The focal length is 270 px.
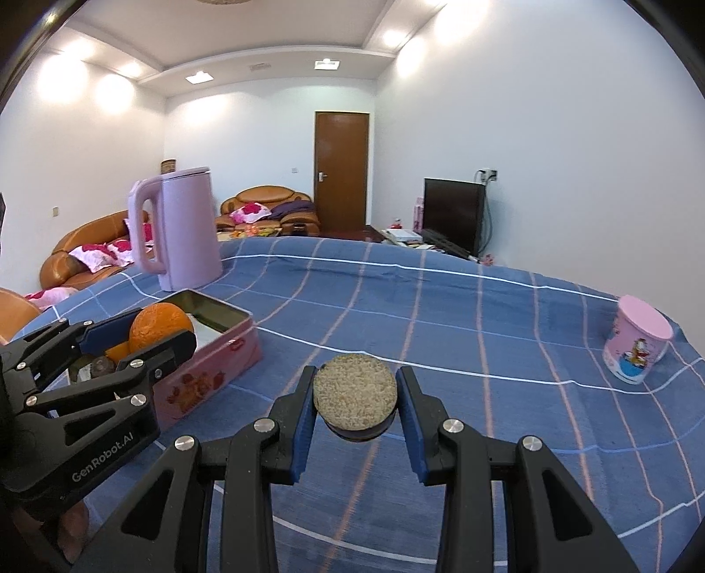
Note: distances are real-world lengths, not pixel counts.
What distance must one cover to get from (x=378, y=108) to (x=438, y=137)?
2174mm

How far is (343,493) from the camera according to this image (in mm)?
142

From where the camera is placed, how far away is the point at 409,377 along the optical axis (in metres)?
0.104

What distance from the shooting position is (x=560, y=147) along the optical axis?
831 millimetres

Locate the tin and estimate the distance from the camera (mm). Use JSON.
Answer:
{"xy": [206, 370], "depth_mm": 203}

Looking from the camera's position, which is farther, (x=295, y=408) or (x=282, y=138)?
(x=282, y=138)

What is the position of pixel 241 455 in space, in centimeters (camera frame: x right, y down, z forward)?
(-3.2, 4.2, 6.2)

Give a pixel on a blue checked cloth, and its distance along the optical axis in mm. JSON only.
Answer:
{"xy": [440, 318], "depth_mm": 346}

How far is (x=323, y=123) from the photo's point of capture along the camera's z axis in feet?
11.738

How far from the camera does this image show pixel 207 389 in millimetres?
206

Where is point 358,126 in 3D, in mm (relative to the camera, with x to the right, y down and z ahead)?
(59, -2853, 3711)

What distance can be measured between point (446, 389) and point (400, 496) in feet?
0.375

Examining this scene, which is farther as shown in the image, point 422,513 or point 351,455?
point 351,455

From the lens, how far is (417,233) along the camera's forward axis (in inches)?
91.66

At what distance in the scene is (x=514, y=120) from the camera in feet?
3.515

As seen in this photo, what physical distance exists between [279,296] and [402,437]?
0.283 m

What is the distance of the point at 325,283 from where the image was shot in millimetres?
414

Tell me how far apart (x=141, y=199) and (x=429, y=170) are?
7.900 ft

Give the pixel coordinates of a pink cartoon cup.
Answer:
(638, 347)

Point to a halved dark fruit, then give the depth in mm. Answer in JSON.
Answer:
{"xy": [354, 394], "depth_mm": 99}
